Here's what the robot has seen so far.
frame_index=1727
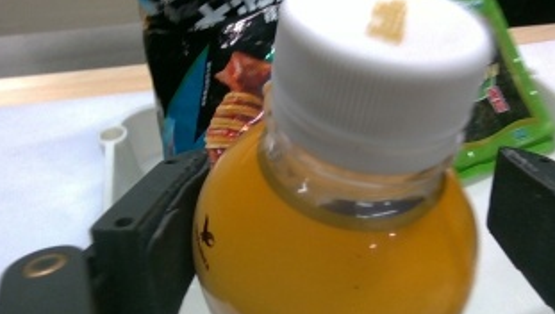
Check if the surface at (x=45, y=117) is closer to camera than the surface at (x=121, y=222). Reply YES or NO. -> NO
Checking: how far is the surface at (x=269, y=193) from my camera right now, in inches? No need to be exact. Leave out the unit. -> 3
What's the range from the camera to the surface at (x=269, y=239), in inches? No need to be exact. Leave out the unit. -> 3
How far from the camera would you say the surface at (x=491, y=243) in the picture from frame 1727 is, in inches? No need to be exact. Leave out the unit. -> 9
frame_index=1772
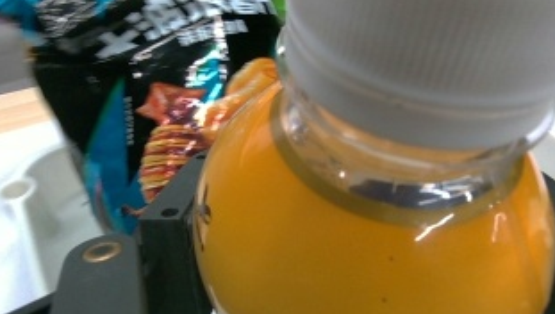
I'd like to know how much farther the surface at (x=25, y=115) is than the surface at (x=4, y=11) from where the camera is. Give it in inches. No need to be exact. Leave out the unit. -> 5
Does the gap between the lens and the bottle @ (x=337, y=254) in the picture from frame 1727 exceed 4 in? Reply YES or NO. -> NO
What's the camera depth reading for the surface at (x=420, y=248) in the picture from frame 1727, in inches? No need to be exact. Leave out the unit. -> 3
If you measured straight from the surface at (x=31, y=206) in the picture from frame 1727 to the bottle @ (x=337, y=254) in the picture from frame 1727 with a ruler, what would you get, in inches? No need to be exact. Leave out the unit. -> 9
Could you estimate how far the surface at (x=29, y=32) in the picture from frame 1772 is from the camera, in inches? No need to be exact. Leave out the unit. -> 7
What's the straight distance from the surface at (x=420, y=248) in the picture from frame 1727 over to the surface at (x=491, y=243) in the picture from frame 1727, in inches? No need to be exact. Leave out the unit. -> 7
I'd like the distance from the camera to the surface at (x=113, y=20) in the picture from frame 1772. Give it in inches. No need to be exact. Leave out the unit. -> 7
